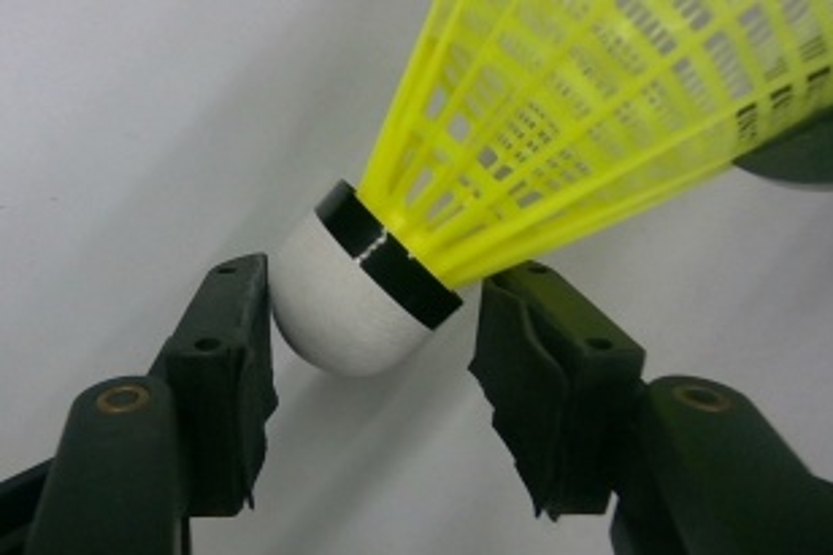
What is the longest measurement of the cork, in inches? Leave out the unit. 0.9
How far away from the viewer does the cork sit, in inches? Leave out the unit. 3.2
